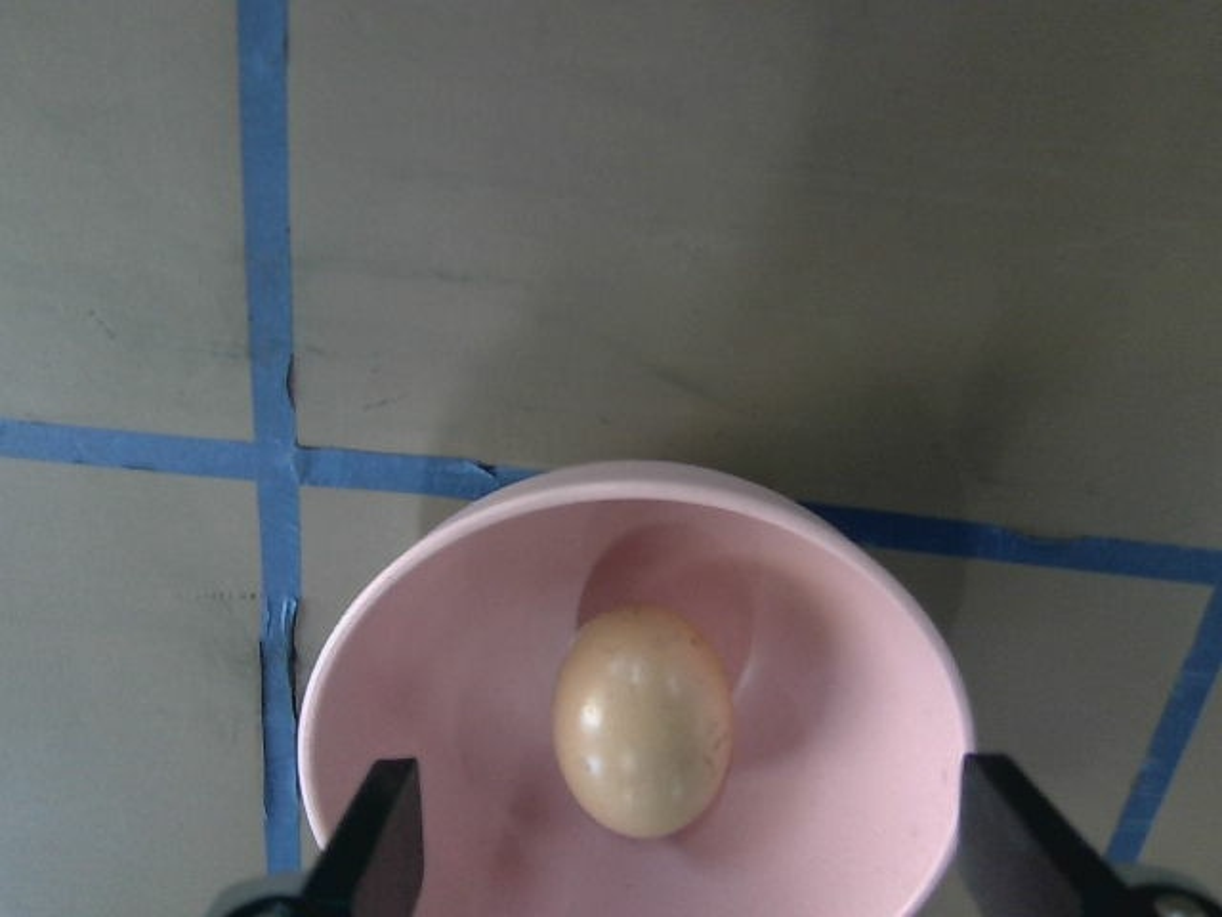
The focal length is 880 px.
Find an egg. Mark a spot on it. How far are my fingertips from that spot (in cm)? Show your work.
Where the fingertips would meet: pixel (684, 778), depth ≈ 16.0 cm
Egg: pixel (642, 707), depth ≈ 19.2 cm
Forward = object depth - fingertip depth = 19.2 - 16.0 = 3.2 cm
Right of the fingertips ≈ -0.7 cm
Down from the fingertips ≈ -0.4 cm
Straight-line distance = √(forward² + right² + down²) = √(3.2² + (-0.7)² + (-0.4)²) = 3.3 cm
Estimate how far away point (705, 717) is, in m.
0.195
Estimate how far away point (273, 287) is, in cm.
19.8
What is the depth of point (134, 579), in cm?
22.5
